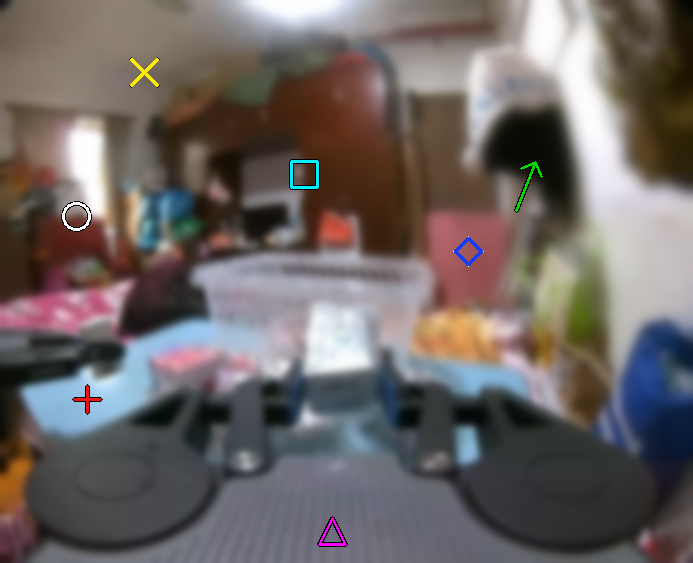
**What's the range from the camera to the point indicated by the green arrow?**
About 1.03 m.

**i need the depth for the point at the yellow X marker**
About 2.77 m.

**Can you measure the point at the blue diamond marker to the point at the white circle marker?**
About 3.72 m.

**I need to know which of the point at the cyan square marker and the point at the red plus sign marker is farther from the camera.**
The point at the cyan square marker.

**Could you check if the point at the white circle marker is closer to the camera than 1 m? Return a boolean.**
False

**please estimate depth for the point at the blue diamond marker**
About 2.64 m.

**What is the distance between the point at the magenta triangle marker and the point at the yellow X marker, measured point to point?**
About 4.64 m.

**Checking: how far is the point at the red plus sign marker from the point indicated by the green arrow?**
About 1.44 m.

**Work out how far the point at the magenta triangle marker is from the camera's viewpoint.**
About 0.04 m.

